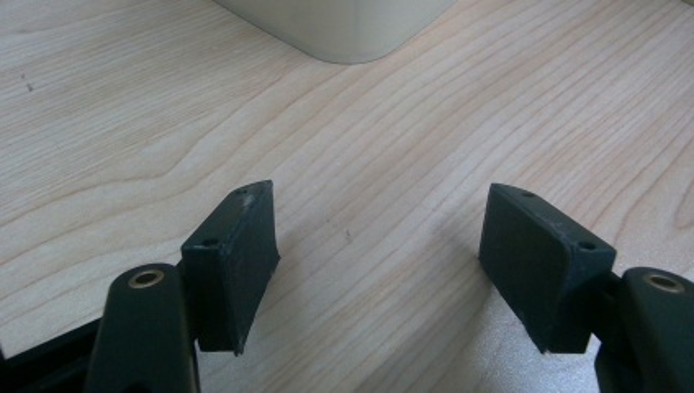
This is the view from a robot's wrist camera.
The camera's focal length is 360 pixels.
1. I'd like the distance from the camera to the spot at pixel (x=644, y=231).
Approx. 11.1 cm.
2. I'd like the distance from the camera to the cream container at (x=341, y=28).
Approx. 13.1 cm.
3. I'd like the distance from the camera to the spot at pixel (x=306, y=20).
Approx. 13.4 cm.
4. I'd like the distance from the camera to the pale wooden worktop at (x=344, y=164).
Approx. 12.3 cm.
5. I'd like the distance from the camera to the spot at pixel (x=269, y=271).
Approx. 9.6 cm.
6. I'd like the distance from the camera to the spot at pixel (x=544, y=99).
Approx. 13.7 cm.
